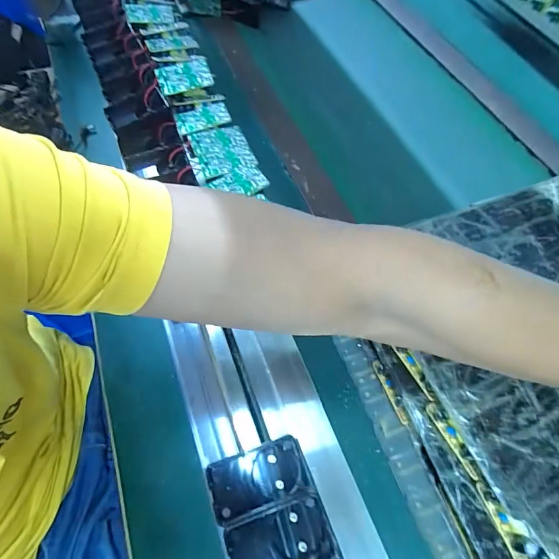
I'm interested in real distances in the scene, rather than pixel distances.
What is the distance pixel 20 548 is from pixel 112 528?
92mm

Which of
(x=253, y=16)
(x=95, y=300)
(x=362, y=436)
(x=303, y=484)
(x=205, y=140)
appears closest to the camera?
(x=95, y=300)

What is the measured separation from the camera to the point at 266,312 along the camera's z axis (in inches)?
7.67

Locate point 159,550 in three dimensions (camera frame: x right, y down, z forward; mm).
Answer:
(-105, 236, 323)

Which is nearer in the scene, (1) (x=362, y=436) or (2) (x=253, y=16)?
(1) (x=362, y=436)

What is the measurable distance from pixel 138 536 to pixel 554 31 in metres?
0.901

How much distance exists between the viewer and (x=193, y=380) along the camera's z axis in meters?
0.337

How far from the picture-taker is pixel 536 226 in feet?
1.288

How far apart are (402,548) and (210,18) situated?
875 millimetres

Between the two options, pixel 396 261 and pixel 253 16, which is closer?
pixel 396 261

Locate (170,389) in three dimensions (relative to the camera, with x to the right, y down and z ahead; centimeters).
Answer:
(-11.8, 11.9, 40.0)

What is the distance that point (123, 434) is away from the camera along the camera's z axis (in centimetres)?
37.8

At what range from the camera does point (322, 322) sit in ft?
0.666

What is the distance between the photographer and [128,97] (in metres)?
0.460

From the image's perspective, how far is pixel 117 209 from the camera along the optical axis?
0.546 feet

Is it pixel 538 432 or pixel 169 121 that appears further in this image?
pixel 169 121

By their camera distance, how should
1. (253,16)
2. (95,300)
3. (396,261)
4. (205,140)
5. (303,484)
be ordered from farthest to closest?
(253,16) > (205,140) > (303,484) > (396,261) > (95,300)

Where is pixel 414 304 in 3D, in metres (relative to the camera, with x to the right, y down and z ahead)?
(0.072, 0.014, 0.198)

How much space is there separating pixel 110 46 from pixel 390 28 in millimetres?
546

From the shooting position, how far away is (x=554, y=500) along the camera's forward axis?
26.9 centimetres

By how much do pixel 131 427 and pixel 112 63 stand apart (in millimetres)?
468

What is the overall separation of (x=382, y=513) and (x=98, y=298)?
305 millimetres

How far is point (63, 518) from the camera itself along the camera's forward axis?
0.420 metres
